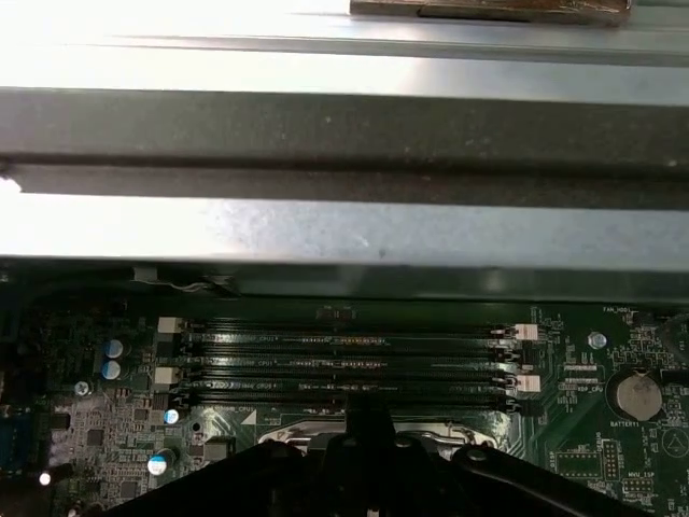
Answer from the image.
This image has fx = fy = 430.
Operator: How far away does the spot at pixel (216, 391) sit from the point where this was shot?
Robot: 18.6cm
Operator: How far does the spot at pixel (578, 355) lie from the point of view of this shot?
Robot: 19.4cm
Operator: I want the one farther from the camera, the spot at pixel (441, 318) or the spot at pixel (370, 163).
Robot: The spot at pixel (441, 318)
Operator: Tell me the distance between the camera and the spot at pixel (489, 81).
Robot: 24.1cm
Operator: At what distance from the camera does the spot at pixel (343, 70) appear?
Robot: 24.2cm
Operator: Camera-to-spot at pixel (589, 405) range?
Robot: 19.0cm
